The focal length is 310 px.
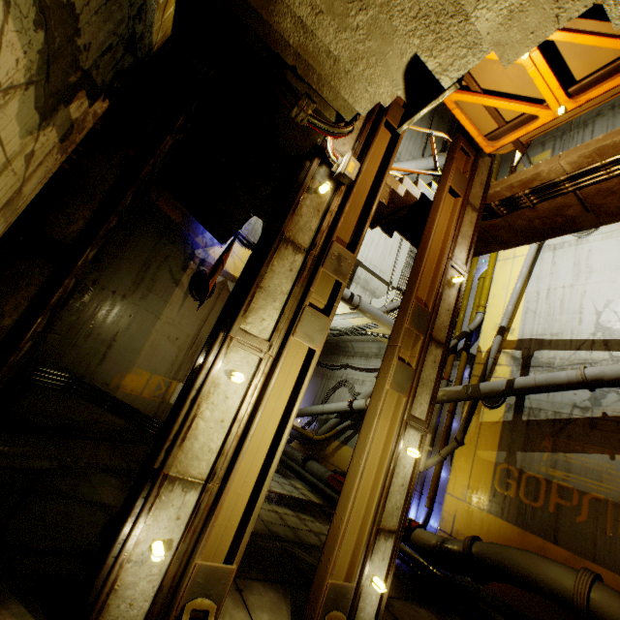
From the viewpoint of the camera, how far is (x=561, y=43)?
4398mm

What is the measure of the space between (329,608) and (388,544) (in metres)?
1.14

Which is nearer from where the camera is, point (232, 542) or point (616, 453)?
point (232, 542)

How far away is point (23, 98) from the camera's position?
201cm

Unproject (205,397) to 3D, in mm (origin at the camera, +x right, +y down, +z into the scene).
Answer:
(-1142, 962, 3400)

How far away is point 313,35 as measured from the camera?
2.32 metres

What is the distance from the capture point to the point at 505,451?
9.27 metres

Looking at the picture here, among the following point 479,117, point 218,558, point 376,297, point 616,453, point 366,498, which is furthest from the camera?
point 376,297

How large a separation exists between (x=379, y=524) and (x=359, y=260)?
9.32 metres

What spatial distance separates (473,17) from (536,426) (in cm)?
1072

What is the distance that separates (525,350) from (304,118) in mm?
10655

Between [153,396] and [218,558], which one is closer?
[218,558]

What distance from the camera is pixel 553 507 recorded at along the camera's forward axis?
782 cm

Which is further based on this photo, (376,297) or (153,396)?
(376,297)

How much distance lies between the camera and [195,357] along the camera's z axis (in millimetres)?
8523

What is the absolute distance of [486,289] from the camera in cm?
1210

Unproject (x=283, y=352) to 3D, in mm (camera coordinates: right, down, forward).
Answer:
(-329, 520, 3828)

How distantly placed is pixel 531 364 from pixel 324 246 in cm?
910

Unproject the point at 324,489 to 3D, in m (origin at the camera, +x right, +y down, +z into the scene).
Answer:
(0.55, 7.03, 12.12)

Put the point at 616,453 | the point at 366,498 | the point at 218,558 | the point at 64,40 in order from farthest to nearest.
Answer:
1. the point at 616,453
2. the point at 366,498
3. the point at 218,558
4. the point at 64,40

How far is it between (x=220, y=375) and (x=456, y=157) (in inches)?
233

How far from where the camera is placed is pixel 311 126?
3006 mm

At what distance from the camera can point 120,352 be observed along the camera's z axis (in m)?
6.68
